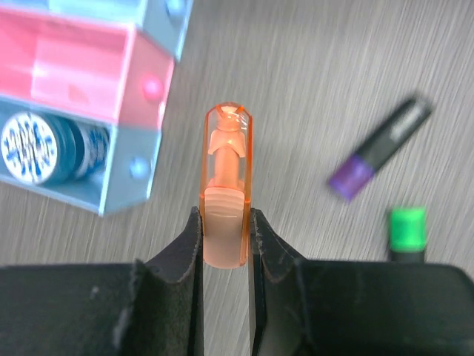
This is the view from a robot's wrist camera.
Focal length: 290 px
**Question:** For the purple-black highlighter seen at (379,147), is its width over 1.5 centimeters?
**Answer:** yes

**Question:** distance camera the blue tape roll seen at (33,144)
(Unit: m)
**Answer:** Looks like 0.246 meters.

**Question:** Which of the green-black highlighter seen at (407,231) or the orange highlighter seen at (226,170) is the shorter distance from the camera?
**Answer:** The orange highlighter is nearer the lens.

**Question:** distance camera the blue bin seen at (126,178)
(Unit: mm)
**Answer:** Approximately 255 millimeters.

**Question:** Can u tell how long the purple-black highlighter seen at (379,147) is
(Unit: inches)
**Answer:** I'd put the purple-black highlighter seen at (379,147) at 4.4 inches.

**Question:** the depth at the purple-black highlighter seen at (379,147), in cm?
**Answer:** I'd say 24.7 centimeters.

